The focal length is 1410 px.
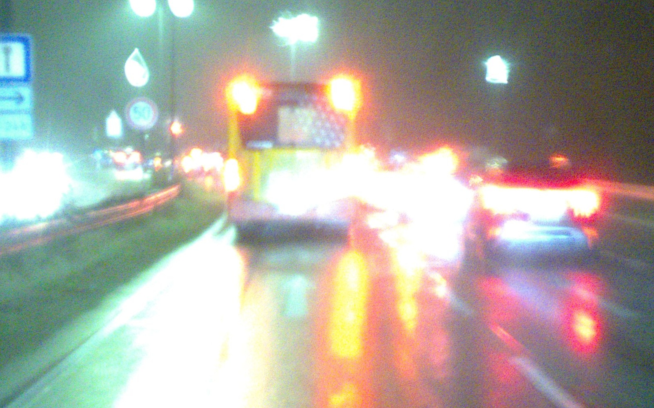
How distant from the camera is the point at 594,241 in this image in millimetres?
20790

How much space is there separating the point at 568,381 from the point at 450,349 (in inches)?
80.0

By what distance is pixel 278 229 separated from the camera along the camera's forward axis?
88.9 ft

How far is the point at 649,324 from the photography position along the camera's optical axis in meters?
13.8

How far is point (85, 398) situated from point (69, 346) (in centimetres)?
246

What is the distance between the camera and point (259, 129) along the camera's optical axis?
26996 millimetres

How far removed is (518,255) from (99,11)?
727 centimetres

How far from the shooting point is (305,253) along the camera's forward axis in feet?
88.9

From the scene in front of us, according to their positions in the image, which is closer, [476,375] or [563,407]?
[563,407]

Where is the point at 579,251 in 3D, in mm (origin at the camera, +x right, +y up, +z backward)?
(3721, -692, -20787)

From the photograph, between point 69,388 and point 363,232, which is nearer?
point 69,388

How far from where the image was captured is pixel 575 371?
420 inches

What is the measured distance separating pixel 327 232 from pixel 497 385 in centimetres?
1722

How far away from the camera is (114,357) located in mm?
11233

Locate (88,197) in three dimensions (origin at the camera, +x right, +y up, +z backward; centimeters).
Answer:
(-297, 8, -1761)

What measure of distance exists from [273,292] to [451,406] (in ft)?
58.8

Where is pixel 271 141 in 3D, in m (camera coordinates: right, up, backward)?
(-1.05, 1.20, -26.98)

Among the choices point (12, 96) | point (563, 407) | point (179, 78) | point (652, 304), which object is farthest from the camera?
point (179, 78)

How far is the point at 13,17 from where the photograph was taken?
17.4 metres

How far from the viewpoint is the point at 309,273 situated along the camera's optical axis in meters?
27.0

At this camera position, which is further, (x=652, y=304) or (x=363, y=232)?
(x=363, y=232)

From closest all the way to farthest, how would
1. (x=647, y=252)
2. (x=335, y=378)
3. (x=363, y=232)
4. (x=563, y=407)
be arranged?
(x=563, y=407) → (x=335, y=378) → (x=647, y=252) → (x=363, y=232)

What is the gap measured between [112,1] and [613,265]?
849 cm
